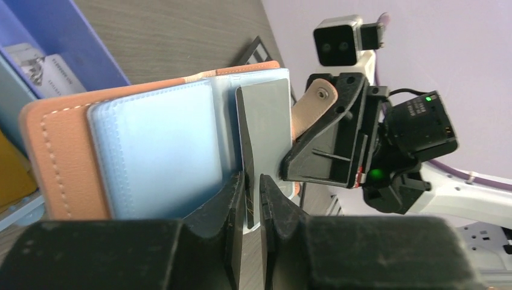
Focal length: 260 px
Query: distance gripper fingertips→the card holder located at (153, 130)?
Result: 6.3 cm
